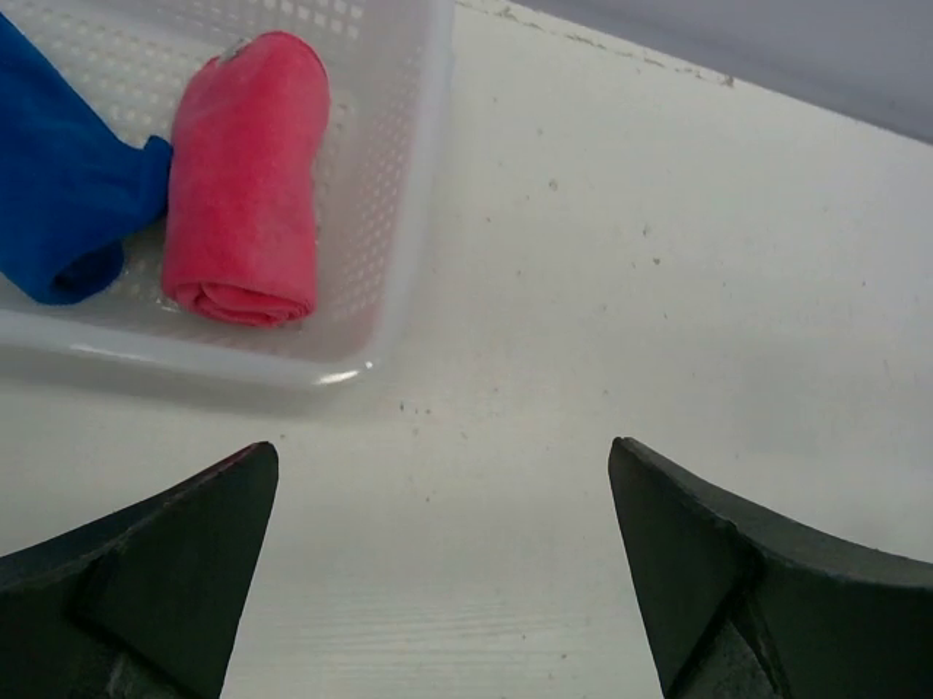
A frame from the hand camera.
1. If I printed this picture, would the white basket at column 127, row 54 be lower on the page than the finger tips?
no
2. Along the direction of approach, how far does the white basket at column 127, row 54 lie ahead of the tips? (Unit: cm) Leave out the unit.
29.9
